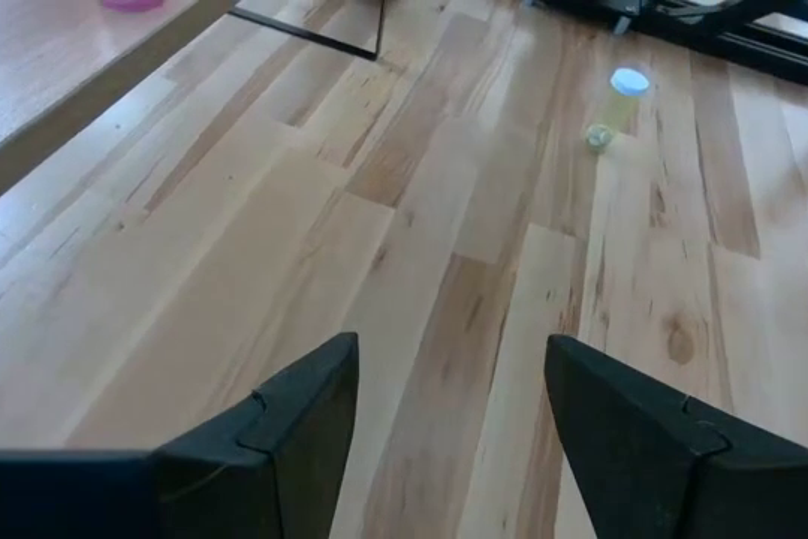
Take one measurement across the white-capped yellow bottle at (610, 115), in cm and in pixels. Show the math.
Actual size: about 6.5 cm
Opposite edges: (592, 148), (636, 70)
Size in pixels = sqrt((636 - 592)^2 + (148 - 70)^2) = 90 px
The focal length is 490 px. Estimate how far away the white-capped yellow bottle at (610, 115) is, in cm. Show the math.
Depth = focal length * actual size / size in pixels = 490 * 6.5 / 90 = 35.4 cm
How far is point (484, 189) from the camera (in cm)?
34.8
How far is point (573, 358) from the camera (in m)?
0.092
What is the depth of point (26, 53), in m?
0.142
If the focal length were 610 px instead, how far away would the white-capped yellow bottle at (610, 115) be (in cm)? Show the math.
Depth = focal length * actual size / size in pixels = 610 * 6.5 / 90 = 44.1 cm
